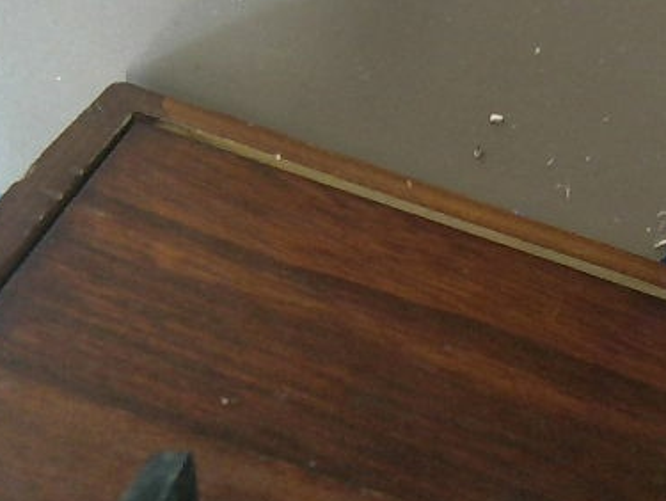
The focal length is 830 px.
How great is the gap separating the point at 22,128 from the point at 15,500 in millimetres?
165

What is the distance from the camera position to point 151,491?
0.13m

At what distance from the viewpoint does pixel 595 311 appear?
9.07 inches

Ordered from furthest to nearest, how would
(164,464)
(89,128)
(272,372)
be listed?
1. (89,128)
2. (272,372)
3. (164,464)

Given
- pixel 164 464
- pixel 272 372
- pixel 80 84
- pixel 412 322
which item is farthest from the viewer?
pixel 80 84

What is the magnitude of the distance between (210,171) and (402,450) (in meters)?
0.10

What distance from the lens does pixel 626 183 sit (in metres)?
0.24

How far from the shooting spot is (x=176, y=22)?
244mm

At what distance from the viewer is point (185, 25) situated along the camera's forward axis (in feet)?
0.80

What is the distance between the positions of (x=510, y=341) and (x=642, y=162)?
0.221ft

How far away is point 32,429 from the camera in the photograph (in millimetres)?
163

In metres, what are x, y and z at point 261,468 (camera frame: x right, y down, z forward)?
(-0.014, 0.042, 0.163)

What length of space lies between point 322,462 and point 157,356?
44 millimetres

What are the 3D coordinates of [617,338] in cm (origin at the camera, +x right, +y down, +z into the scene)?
(7.8, 2.4, 22.5)

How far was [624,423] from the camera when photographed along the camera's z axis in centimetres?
20.3

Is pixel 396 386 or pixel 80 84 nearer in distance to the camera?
pixel 396 386

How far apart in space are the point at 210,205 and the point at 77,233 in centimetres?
3.6

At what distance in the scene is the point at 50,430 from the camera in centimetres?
16.3

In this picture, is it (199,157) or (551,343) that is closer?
(551,343)

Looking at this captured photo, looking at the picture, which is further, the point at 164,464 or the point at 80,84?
the point at 80,84

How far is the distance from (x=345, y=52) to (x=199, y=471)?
5.01 inches

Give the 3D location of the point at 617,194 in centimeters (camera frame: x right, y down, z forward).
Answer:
(8.4, -1.7, 24.2)

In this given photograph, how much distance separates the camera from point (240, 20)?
238mm
